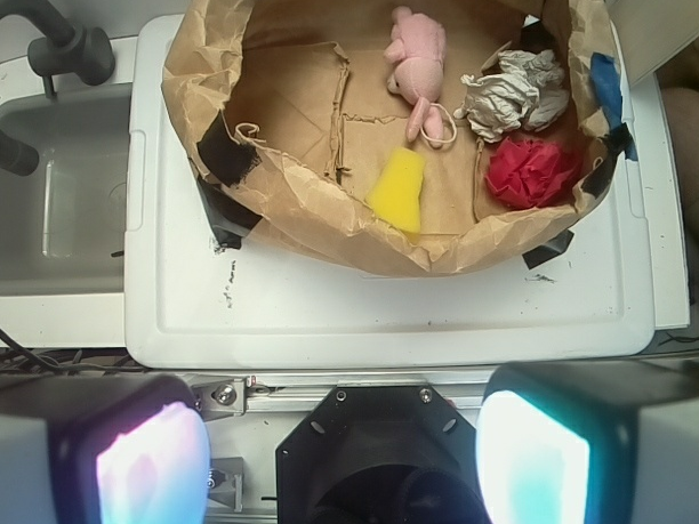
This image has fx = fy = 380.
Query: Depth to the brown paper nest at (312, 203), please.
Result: The distance between the camera and the brown paper nest at (312, 203) comes out to 0.167 meters.
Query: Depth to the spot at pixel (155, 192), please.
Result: The distance between the camera and the spot at pixel (155, 192) comes out to 0.288 meters.
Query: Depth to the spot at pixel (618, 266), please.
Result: The distance between the camera and the spot at pixel (618, 266) comes out to 0.287 meters.
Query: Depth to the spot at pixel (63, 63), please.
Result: The distance between the camera and the spot at pixel (63, 63) comes out to 0.278 meters.
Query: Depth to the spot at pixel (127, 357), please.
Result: The distance between the camera and the spot at pixel (127, 357) comes out to 0.283 meters.
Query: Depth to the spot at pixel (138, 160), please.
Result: The distance between the camera and the spot at pixel (138, 160) comes out to 0.291 meters.
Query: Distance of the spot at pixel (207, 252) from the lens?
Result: From the lens, the spot at pixel (207, 252) is about 0.285 meters away.
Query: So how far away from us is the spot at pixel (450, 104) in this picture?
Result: The camera sees the spot at pixel (450, 104) at a depth of 0.291 meters.
